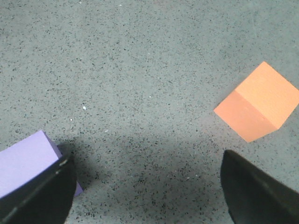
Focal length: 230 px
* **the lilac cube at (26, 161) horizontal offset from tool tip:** Left: 10.5 cm.
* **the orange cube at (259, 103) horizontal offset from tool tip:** Right: 11.5 cm.
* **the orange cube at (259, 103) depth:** 24.8 cm.
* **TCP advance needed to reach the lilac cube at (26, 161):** 6.6 cm.
